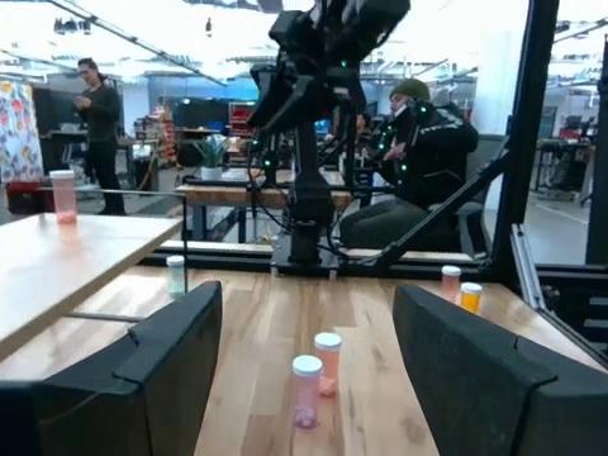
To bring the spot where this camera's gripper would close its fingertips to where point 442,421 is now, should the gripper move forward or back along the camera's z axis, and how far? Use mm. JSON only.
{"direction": "back", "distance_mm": 25}

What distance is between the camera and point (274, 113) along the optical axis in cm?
63.0

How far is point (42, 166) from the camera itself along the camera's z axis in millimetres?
4138

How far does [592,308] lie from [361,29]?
0.654m

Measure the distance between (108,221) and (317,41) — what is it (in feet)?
1.180

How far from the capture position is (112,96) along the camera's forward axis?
3.678 meters

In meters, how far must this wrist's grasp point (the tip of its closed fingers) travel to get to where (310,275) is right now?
0.655

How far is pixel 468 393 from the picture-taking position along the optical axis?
76 mm

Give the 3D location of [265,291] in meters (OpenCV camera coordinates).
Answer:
(-0.066, 0.107, 0.684)

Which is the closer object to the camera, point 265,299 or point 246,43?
point 265,299

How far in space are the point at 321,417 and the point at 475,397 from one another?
348 millimetres

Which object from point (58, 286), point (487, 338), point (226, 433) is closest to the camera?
point (487, 338)

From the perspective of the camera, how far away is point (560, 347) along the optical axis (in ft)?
1.790

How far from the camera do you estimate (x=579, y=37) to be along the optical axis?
4.477 meters

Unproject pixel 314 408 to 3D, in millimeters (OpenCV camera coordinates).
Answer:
(9, 165, 373)

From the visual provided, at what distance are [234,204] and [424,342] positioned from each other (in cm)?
174.9

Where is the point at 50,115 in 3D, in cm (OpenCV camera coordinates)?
(-269.6, -119.0, 417.1)

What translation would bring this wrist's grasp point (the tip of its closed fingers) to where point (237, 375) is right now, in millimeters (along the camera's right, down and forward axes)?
(-77, 143, 337)

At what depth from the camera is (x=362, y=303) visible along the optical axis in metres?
0.656

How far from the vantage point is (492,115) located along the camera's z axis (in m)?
3.991

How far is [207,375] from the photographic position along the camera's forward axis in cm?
8.8

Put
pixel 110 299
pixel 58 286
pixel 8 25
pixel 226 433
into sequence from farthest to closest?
pixel 8 25 > pixel 110 299 > pixel 226 433 > pixel 58 286

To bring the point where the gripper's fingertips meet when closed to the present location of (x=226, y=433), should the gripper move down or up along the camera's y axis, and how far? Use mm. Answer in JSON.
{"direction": "down", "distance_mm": 163}

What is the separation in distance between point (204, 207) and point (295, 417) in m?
1.674

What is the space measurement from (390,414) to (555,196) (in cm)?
561.8

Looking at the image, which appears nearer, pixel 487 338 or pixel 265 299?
pixel 487 338

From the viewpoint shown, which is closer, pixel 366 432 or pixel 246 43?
pixel 366 432
